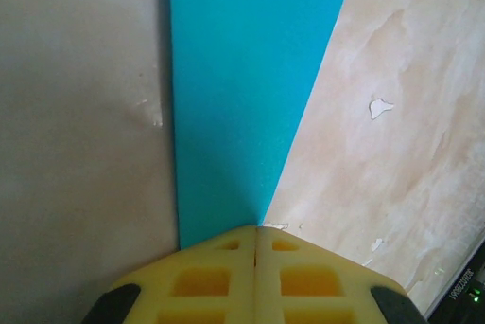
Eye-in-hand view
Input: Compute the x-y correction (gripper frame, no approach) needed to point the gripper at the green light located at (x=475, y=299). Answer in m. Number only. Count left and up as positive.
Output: [-0.200, -0.227]
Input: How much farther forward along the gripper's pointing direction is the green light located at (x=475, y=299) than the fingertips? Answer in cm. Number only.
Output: 15.5
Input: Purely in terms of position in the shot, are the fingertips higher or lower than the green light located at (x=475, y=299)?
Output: higher
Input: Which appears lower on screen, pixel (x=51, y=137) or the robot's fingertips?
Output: the robot's fingertips
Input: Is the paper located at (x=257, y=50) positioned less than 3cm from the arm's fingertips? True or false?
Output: false
